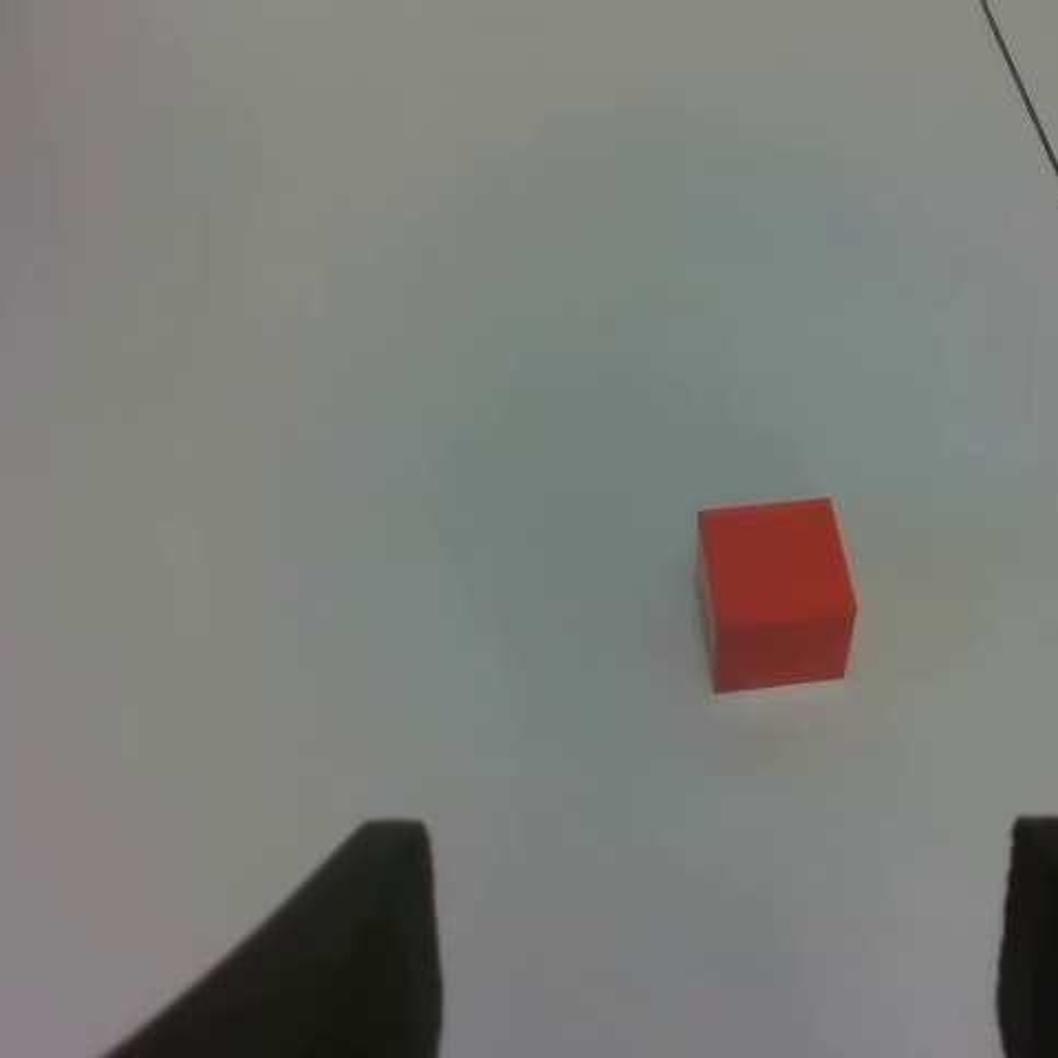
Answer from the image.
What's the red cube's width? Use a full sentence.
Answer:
Side to side, the width of the red cube is about 1.6 inches.
